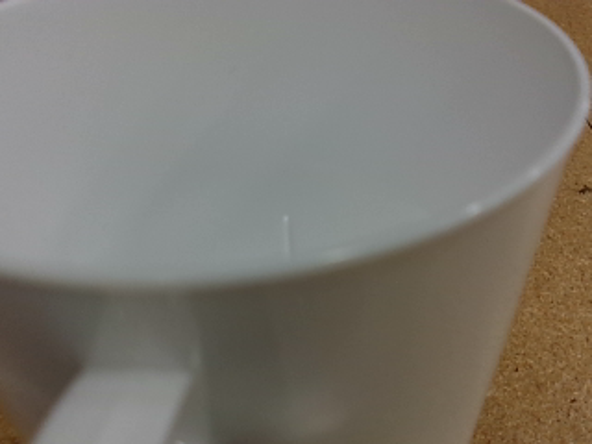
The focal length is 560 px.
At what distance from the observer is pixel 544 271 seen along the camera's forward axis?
0.870 ft

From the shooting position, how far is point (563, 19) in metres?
0.457

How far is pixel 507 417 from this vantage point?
0.697ft

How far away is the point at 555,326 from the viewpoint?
0.243 m

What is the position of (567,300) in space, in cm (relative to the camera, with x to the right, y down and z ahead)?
(11.6, 3.5, 25.3)

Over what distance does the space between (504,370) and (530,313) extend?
0.034 meters

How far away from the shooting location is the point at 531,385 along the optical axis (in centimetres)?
22.2

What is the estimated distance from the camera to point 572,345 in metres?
0.236

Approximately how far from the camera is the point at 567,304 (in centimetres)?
25.1

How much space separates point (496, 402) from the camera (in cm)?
21.7

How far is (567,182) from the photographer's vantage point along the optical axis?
1.024 feet

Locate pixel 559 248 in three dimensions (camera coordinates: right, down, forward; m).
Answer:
(0.123, 0.013, 0.275)

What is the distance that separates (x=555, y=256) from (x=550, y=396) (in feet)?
0.255

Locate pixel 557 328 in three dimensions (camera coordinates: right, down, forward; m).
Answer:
(0.107, 0.045, 0.242)

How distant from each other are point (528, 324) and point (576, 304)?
1.04 inches
